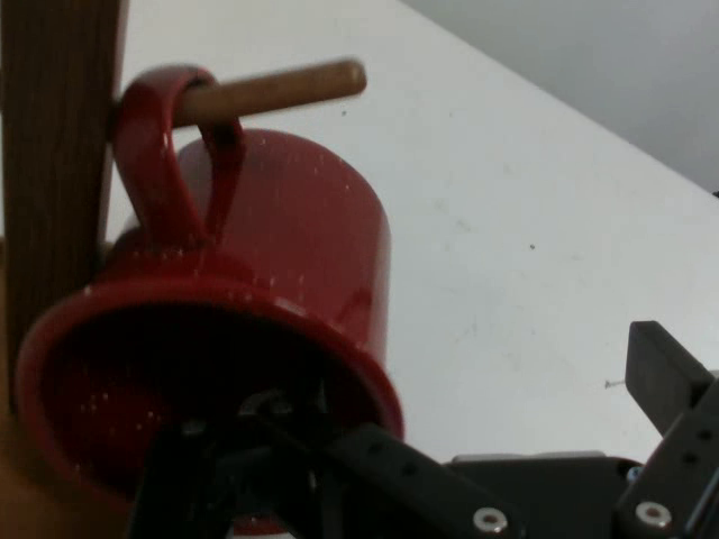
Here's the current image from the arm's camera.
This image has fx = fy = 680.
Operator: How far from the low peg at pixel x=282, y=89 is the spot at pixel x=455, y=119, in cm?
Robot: 35.9 cm.
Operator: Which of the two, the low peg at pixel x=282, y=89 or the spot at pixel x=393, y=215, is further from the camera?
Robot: The spot at pixel x=393, y=215.
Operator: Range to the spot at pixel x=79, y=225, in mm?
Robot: 175 mm.
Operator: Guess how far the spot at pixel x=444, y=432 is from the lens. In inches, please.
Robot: 12.1 in.
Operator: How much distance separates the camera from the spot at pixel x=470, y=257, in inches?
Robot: 15.7 in.
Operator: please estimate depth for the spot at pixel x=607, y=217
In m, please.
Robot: 0.477 m.
